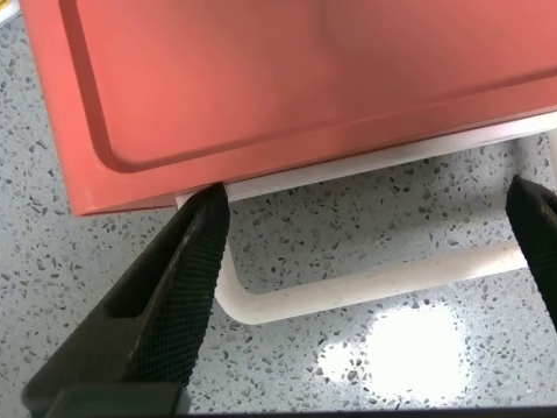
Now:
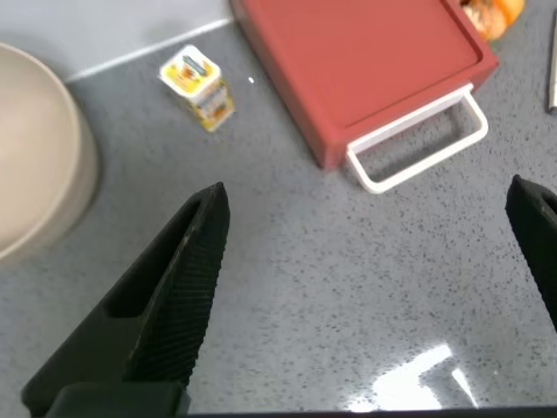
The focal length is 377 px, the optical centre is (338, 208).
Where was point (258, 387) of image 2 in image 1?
out of view
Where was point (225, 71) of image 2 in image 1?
out of view
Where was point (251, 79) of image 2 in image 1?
out of view
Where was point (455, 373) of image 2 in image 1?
out of view
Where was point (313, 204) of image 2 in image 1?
hidden
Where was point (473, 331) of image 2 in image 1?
out of view
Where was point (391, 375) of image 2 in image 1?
out of view
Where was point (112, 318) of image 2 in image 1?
on the gripper
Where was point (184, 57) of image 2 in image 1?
out of view
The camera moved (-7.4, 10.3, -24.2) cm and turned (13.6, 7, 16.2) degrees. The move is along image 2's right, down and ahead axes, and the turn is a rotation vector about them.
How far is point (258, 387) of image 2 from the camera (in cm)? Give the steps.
Match in image 1: out of view, so can't triangulate
Depth ~ 35.8 cm
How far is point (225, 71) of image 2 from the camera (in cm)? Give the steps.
Match in image 1: out of view, so can't triangulate
Depth ~ 42.7 cm
